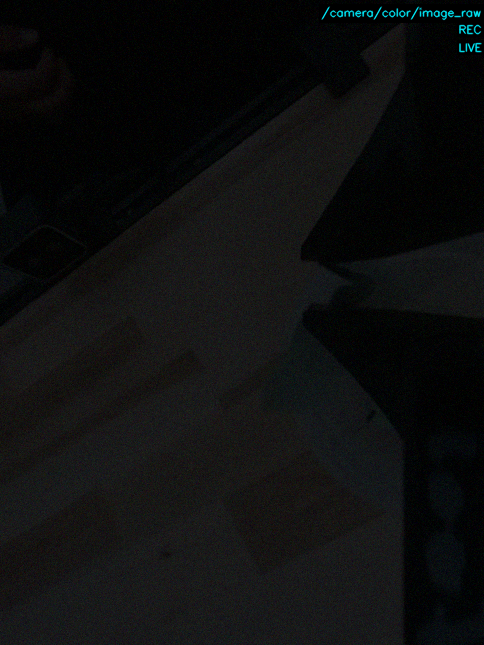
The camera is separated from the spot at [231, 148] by 11.0in.
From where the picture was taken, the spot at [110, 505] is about 10.9in away.
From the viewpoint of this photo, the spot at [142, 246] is 11.5in away.
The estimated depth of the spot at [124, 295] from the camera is 11.5in.
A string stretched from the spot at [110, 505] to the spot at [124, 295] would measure 5.3in.
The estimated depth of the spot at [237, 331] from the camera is 10.3in.
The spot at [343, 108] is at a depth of 10.1in.
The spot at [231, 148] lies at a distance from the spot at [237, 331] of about 4.7in.
